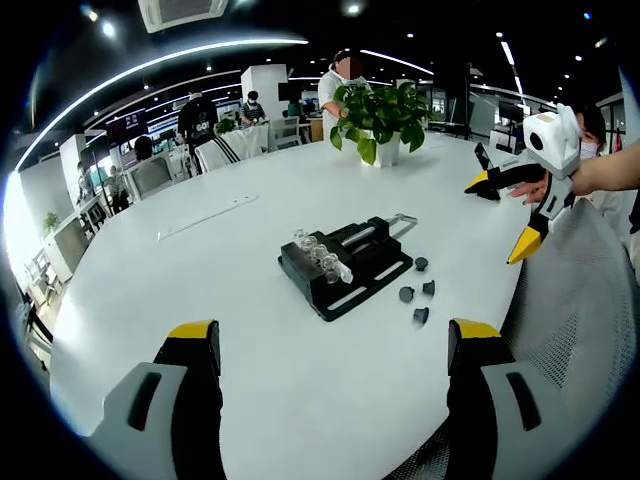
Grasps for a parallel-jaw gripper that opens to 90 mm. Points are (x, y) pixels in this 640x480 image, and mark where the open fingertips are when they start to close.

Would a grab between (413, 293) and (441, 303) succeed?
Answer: No

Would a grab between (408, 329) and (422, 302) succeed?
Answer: Yes

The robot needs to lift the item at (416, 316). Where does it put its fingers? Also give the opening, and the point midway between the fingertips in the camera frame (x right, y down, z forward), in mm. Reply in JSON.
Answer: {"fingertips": [[405, 310], [435, 321]], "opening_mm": 37, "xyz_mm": [101, 93, 205]}

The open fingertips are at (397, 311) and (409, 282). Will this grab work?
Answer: Yes

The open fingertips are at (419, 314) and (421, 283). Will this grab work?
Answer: No

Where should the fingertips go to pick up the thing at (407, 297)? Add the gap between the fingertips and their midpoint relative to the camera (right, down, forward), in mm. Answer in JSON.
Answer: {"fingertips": [[404, 313], [408, 282]], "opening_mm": 50, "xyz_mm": [93, 77, 230]}

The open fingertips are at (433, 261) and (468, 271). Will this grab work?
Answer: No

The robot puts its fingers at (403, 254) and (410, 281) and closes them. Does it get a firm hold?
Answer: No

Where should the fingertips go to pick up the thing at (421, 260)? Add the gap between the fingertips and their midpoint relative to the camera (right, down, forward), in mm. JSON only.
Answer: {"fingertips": [[402, 261], [438, 273]], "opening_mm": 56, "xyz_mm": [127, 49, 271]}

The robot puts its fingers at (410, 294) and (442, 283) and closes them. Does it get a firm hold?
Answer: No

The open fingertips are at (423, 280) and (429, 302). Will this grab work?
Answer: Yes

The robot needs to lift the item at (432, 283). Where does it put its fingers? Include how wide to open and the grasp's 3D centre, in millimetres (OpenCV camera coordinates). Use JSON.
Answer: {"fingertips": [[424, 281], [433, 301]], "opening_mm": 35, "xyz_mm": [124, 72, 234]}

